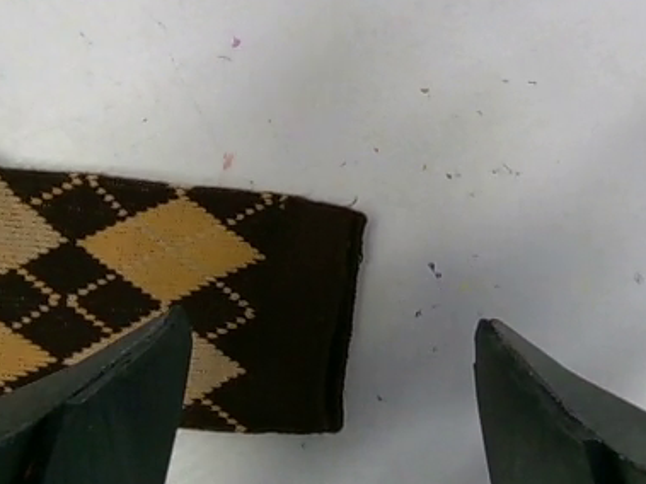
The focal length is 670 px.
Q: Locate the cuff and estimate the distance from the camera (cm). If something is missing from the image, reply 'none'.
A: (300, 307), 21.5 cm
